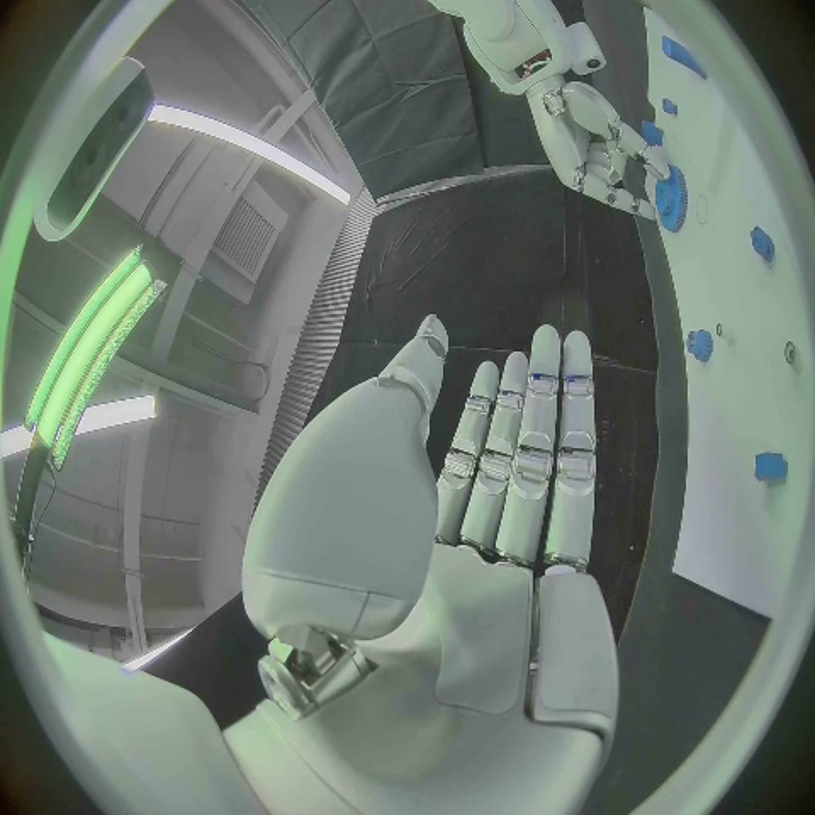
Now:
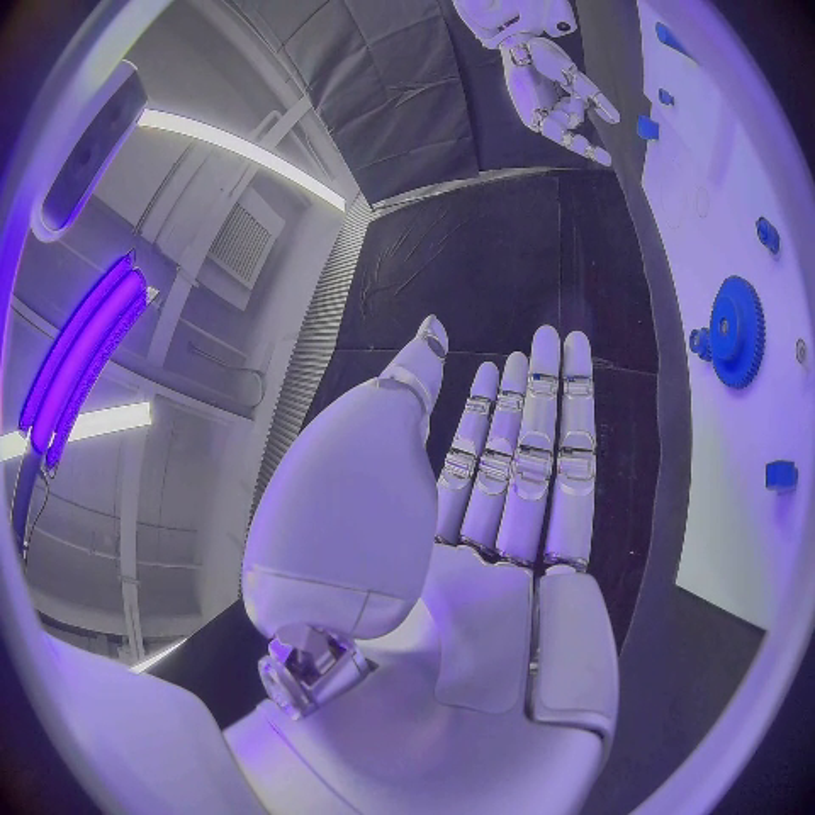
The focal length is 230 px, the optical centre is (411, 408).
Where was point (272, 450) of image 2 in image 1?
[276, 443]
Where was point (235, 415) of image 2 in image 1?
[239, 408]
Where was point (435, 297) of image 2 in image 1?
[439, 293]
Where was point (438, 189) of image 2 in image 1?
[443, 184]
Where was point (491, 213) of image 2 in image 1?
[495, 210]
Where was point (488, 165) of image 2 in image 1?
[492, 162]
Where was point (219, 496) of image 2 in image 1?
[223, 488]
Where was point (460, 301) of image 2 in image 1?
[464, 297]
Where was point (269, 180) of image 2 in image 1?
[272, 174]
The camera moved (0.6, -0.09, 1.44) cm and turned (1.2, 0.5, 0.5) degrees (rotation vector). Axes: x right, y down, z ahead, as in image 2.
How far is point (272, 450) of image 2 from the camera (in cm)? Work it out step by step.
In image 1: (276, 443)
Lens distortion: too large to triangulate
Depth ≈ 136.5 cm
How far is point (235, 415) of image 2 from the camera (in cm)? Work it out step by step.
In image 1: (239, 408)
Lens distortion: too large to triangulate
Depth ≈ 157.3 cm
